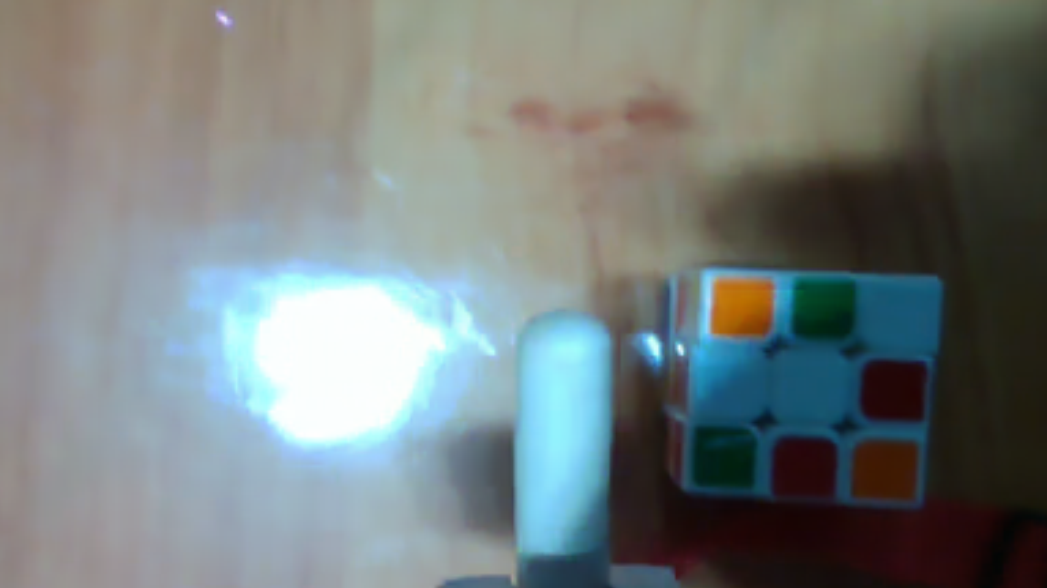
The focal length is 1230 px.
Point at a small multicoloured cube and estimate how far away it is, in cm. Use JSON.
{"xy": [802, 348], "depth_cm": 29.4}
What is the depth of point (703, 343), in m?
0.297
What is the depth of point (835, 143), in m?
0.347
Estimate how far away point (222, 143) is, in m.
0.370
